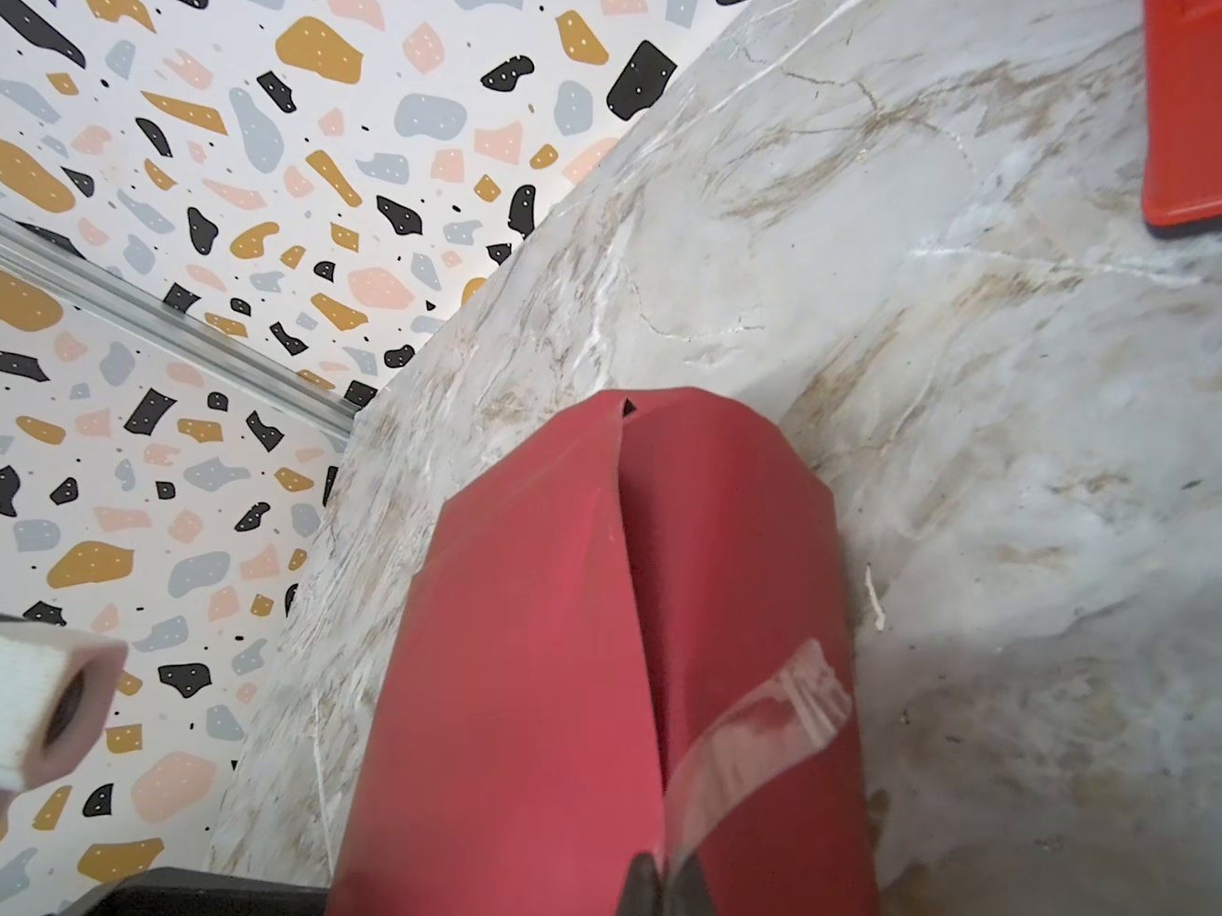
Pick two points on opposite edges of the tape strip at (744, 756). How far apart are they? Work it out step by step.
Physical span ≈ 1.6 cm
Opposite edges: (714, 721), (767, 782)
Span in the image = √((767 - 714)² + (782 - 721)²) = 81 px
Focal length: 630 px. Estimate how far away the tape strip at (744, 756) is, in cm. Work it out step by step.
Depth = focal length × physical span / span in the image = 630 × 1.6 / 81 = 12.4 cm
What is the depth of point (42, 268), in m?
0.602
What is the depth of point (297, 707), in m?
0.497
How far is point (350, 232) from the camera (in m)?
0.594
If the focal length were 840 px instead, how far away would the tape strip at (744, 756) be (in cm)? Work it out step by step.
Depth = focal length × physical span / span in the image = 840 × 1.6 / 81 = 16.6 cm
